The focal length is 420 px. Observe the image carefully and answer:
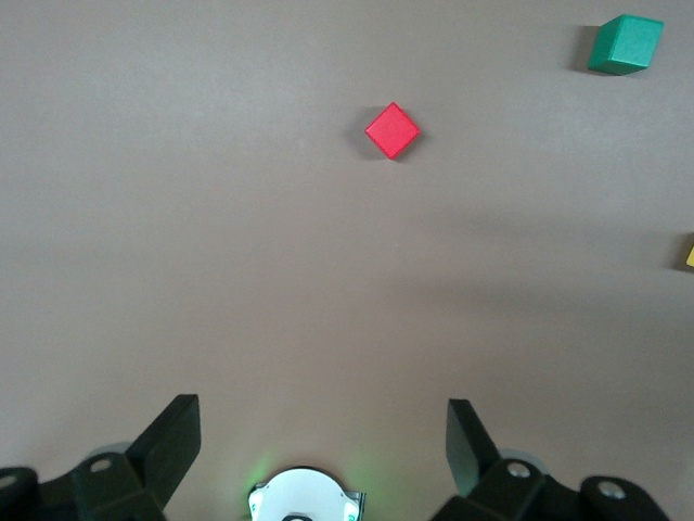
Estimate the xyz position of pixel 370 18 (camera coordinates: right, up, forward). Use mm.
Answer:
(25, 309, 525)

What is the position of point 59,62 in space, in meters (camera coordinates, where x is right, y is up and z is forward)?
(-0.385, 0.268, 0.551)

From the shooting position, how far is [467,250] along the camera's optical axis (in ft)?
1.967

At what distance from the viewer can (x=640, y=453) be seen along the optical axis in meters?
0.678

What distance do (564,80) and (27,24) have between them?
27.38 inches

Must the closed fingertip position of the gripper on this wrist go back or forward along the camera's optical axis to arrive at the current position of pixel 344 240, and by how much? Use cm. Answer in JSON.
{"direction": "forward", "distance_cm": 43.7}

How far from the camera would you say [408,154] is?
56.8cm

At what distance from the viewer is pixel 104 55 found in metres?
0.547

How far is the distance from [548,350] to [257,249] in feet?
1.516

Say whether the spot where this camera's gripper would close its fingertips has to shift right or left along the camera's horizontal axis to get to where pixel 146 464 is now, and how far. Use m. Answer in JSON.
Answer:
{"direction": "left", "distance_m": 0.046}

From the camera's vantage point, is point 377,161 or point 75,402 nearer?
point 377,161

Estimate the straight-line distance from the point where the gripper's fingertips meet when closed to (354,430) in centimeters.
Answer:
56.2

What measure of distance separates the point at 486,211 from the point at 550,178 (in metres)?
0.095

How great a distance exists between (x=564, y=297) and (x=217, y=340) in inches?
20.72

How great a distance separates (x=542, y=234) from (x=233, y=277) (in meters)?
0.449

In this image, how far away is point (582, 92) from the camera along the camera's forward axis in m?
0.539

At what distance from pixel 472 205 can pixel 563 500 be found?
0.515 m

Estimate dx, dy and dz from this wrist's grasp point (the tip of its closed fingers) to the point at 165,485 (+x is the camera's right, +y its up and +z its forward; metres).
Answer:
(-0.046, -0.005, -0.037)

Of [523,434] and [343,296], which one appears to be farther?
[523,434]

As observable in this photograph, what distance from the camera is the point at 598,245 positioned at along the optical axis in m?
0.591

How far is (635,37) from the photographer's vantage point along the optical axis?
47.6cm

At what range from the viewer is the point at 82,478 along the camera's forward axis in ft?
0.328

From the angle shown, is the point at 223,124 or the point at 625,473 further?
the point at 625,473

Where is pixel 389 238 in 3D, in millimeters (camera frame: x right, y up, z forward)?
(56, 38, 599)

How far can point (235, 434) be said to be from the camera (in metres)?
0.698
